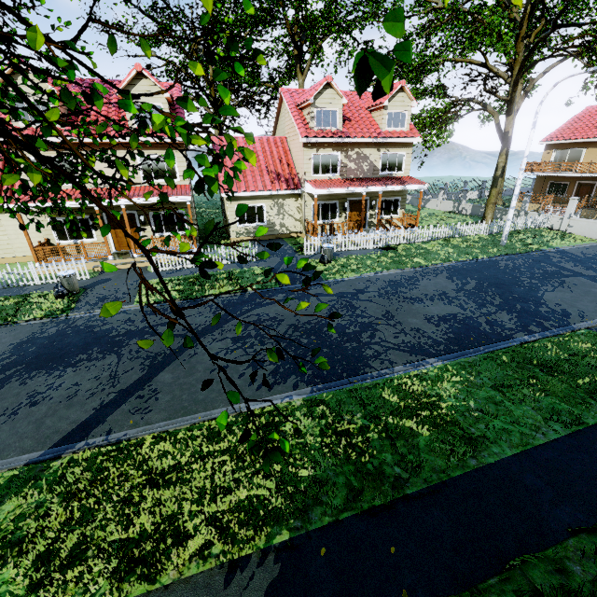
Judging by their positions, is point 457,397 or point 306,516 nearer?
point 306,516

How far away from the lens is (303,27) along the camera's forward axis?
2456 cm

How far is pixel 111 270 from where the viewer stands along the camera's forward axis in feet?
5.16

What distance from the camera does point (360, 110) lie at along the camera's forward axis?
807 inches

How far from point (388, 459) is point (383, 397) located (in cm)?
169

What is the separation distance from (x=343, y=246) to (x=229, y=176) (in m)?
16.5

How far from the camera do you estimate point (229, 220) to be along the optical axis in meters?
19.9

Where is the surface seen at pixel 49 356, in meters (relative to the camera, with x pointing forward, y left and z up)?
(8.87, 7.38, -1.73)

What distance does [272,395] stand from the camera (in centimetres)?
722

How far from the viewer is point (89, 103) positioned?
174 cm

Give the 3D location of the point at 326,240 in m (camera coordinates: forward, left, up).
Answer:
(17.80, -1.64, 3.48)

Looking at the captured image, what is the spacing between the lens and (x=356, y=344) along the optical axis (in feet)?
29.9

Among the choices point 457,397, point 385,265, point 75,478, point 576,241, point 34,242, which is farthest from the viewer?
point 576,241

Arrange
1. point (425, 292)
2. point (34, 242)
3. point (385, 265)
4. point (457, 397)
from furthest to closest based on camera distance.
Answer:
point (34, 242), point (385, 265), point (425, 292), point (457, 397)

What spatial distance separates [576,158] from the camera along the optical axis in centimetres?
3281

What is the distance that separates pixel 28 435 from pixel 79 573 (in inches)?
143

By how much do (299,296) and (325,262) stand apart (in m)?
3.89

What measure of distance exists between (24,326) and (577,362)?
17552mm

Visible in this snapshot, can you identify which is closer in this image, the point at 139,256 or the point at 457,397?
the point at 457,397

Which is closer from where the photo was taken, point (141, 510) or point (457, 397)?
point (141, 510)

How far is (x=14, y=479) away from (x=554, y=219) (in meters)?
31.4

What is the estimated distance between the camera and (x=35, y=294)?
1290 centimetres

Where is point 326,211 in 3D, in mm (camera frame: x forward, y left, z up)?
(20766, -1979, 6067)
